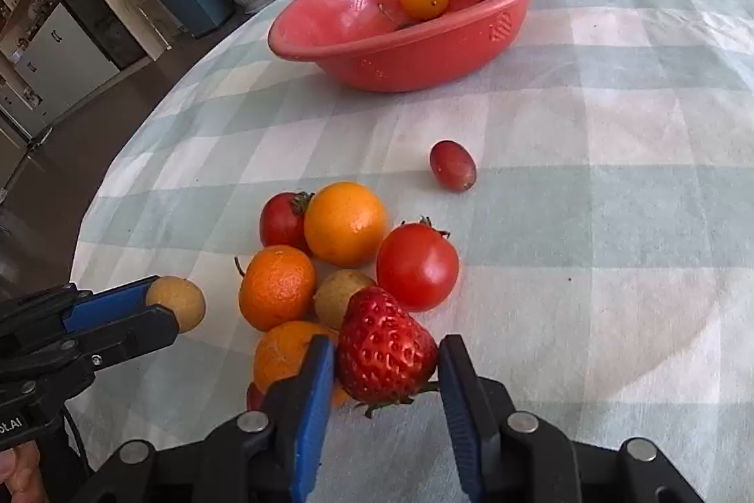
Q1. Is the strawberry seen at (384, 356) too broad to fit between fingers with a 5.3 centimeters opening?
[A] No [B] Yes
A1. [A] No

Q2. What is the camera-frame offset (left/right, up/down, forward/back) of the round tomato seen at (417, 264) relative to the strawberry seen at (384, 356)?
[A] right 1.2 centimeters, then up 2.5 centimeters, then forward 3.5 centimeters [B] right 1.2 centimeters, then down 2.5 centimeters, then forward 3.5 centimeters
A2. [A] right 1.2 centimeters, then up 2.5 centimeters, then forward 3.5 centimeters

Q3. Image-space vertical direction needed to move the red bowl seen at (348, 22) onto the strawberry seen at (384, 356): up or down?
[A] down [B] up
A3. [A] down

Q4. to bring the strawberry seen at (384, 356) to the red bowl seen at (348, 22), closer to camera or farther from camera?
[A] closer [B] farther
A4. [B] farther

